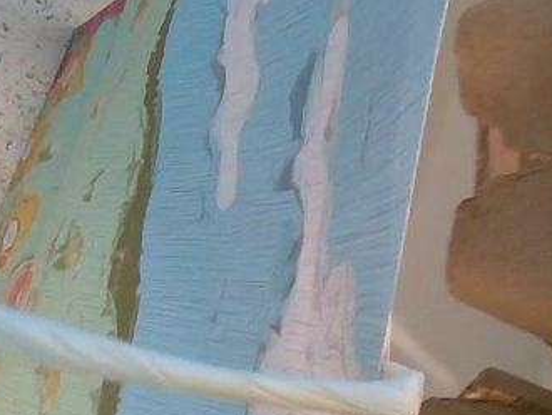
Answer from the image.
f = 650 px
Could you check if the spot at <511, 389> is closer to the camera than 20 cm? Yes or no?
Yes
Distance of the spot at <24, 171> from the lens, in centimetres? Reply in plain English.
Looks like 29.2 cm.
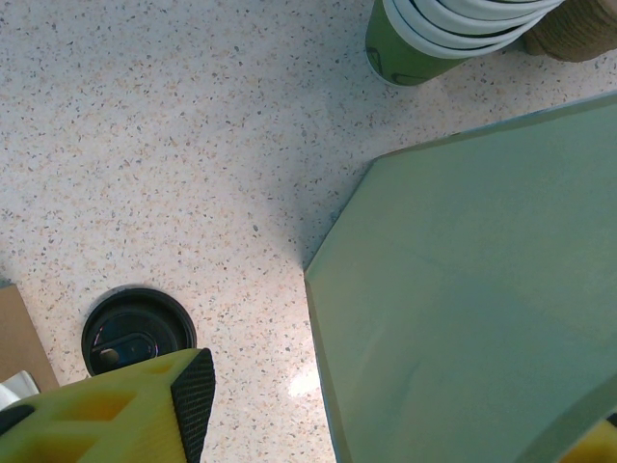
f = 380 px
Could you check if the spot at <126, 151> is closer to the camera than 50 cm? Yes or no?
Yes
Distance of the spot at <30, 412> from the lens, in centimetres? Reply in plain English.
Looks like 6.1 cm.
